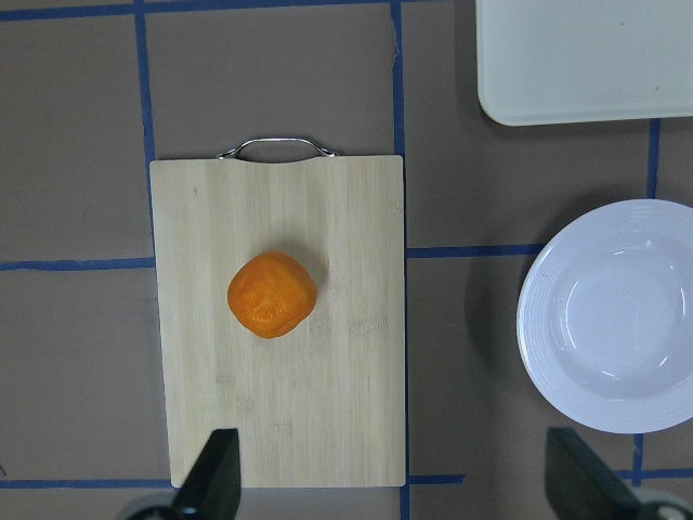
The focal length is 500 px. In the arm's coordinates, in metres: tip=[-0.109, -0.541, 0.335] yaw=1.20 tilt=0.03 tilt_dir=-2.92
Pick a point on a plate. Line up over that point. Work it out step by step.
Plate: pixel (604, 311)
Where the gripper would land: (371, 291)
Offset right in the picture: about 0.228 m
Offset up in the picture: about -0.024 m
Picture right, in the arm's axes = (cos(yaw), sin(yaw)) = (cos(1.20), sin(1.20)) = (0.362, 0.932)
Picture up, in the arm's axes = (-sin(yaw), cos(yaw)) = (-0.932, 0.362)
Move = offset right * picture right + offset up * picture up = 0.228 * (0.362, 0.932) + (-0.024) * (-0.932, 0.362) = (0.105, 0.204) m
Goal = tip + move = (-0.109, -0.541) + (0.105, 0.204) = (-0.004, -0.337) m
Length of the move = sqrt(0.105^2 + 0.204^2) = 0.229 m
Lined up already (within 0.02 m)? 0.229 >= 0.02, so no
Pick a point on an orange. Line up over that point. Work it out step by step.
Orange: pixel (273, 293)
Where the gripper would land: (371, 291)
Offset right in the picture: about -0.083 m
Offset up in the picture: about 0.010 m
Picture right, in the arm's axes = (cos(yaw), sin(yaw)) = (cos(1.20), sin(1.20)) = (0.362, 0.932)
Picture up, in the arm's axes = (-sin(yaw), cos(yaw)) = (-0.932, 0.362)
Move = offset right * picture right + offset up * picture up = -0.083 * (0.362, 0.932) + 0.010 * (-0.932, 0.362) = (-0.039, -0.074) m
Goal = tip + move = (-0.109, -0.541) + (-0.039, -0.074) = (-0.148, -0.615) m
Length of the move = sqrt((-0.039)^2 + (-0.074)^2) = 0.084 m
Lined up already (within 0.02 m)? 0.084 >= 0.02, so no
